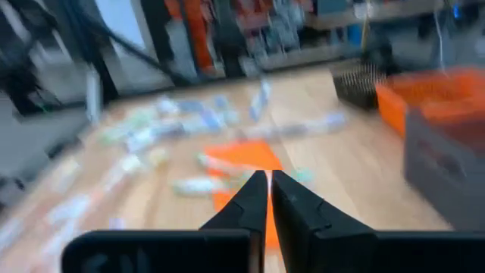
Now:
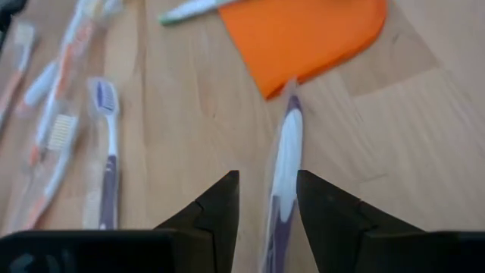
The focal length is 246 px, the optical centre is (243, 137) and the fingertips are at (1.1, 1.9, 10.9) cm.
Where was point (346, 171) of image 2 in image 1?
out of view
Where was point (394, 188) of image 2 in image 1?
out of view
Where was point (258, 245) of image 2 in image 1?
out of view
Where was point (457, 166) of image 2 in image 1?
out of view
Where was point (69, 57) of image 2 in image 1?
[99, 195]
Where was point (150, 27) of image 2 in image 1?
[165, 192]
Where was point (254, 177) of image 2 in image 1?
out of view
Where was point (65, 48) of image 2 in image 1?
[98, 188]
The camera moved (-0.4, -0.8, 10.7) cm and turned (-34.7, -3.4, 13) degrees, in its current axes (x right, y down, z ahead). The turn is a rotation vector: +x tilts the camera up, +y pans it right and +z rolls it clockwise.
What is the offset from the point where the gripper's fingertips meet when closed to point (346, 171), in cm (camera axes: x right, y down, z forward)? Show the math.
Same point in image 1: out of view, so can't triangulate
Depth by eye ≈ 12.4 cm
Right of the camera = (x − centre x) × depth ÷ focal length = (346 − 243) × 12.4 ÷ 246 = 5.2 cm
Down from the camera = (y − centre y) × depth ÷ focal length = (171 − 137) × 12.4 ÷ 246 = 1.7 cm
Offset = (right, down, depth) − fingertips = (5.2, 1.7, 12.4) − (1.1, 1.9, 10.9) = (4.1, -0.2, 1.5) cm
Is that point where the fingertips would close? maybe
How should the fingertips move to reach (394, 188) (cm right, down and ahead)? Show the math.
Same point in image 1: out of view, so can't triangulate
Depth by eye ≈ 11.4 cm
Right of the camera = (x − centre x) × depth ÷ focal length = (394 − 243) × 11.4 ÷ 246 = 7.0 cm
Down from the camera = (y − centre y) × depth ÷ focal length = (188 − 137) × 11.4 ÷ 246 = 2.4 cm
Offset = (right, down, depth) − fingertips = (7.0, 2.4, 11.4) − (1.1, 1.9, 10.9) = (5.9, 0.5, 0.5) cm
Is that point where the fingertips would close? no
